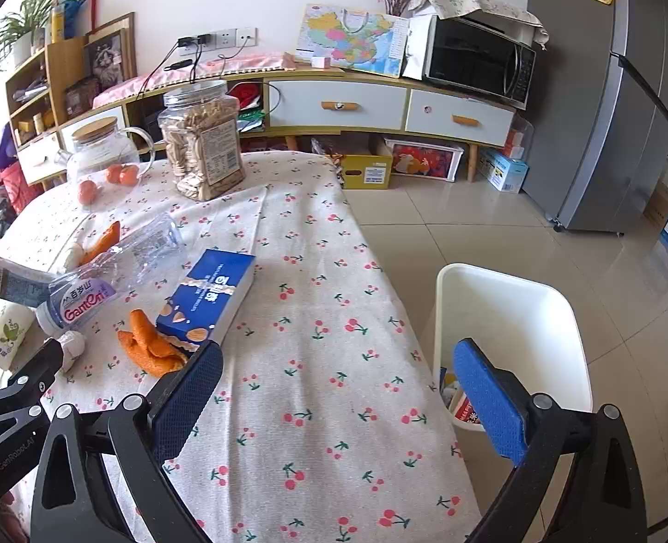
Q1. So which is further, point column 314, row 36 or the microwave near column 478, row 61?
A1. point column 314, row 36

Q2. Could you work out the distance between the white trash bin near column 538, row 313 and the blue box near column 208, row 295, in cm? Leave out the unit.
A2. 44

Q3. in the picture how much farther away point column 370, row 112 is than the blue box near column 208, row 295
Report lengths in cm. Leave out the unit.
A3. 66

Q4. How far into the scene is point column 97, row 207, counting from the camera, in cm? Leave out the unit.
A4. 33

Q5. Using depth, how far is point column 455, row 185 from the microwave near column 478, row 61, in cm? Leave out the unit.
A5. 54

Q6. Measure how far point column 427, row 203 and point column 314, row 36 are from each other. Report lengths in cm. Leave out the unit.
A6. 79

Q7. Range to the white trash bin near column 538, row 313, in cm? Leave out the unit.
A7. 35

